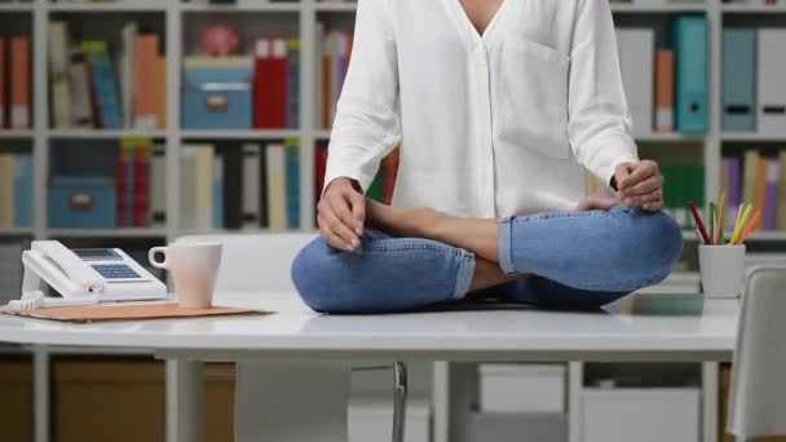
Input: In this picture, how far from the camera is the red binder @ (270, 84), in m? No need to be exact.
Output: 4.8 m
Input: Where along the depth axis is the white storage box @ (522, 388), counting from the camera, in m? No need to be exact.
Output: 4.7 m
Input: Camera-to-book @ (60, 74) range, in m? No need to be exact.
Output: 4.8 m
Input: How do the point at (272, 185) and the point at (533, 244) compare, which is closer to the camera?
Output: the point at (533, 244)
